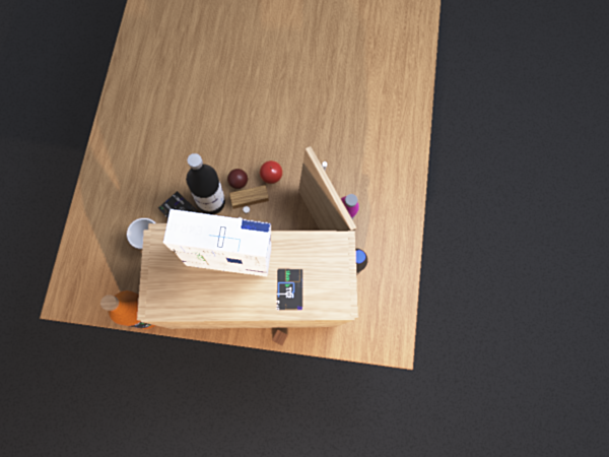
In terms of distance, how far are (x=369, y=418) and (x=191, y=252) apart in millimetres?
1452

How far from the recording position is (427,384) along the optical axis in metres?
2.038

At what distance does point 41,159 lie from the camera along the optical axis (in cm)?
217.8

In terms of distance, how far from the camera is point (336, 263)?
3.335ft

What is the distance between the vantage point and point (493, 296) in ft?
7.068

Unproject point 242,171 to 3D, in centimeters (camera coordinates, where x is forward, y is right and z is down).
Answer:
(131.5, -17.1, -15.7)

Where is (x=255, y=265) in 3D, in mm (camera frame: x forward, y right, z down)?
(888, -91, 69)

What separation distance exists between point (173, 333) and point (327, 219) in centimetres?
49.6

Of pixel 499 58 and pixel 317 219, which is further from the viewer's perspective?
pixel 499 58

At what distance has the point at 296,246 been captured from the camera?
1.021 m

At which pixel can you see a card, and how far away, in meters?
(289,289), 0.995 meters

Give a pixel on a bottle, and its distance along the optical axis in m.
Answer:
(124, 309), 1.019 m

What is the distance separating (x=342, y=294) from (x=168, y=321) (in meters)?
0.357

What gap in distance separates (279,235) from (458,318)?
4.512ft

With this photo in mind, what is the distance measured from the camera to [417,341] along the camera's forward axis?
2.081 m

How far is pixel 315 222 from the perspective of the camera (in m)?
1.342

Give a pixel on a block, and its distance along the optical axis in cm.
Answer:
[249,197], 131.6 cm

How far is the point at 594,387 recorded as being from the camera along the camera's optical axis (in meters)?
2.080

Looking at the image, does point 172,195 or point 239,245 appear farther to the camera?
point 172,195

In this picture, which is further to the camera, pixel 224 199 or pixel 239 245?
pixel 224 199
